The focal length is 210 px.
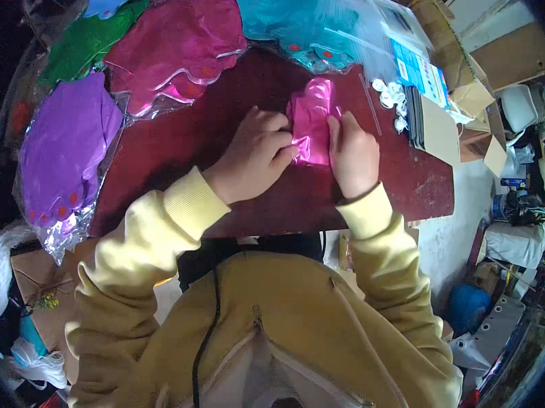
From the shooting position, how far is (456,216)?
1.108m

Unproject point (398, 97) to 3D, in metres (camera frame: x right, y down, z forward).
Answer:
(0.231, -0.194, 0.296)

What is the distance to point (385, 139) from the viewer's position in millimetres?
310

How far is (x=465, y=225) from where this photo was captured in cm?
114.2

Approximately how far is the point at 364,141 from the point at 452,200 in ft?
1.103

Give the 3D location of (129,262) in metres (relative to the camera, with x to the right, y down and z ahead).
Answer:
(-0.142, 0.059, 0.167)

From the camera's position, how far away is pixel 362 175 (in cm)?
23.5

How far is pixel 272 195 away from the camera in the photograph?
0.994ft

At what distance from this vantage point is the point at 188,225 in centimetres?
20.0

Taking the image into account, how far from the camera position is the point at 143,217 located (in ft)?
0.587

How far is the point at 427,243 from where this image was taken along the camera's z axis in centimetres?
106.2

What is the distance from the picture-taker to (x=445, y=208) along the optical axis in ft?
1.124

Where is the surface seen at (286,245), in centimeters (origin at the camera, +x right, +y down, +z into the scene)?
(2.2, 6.4, 32.0)
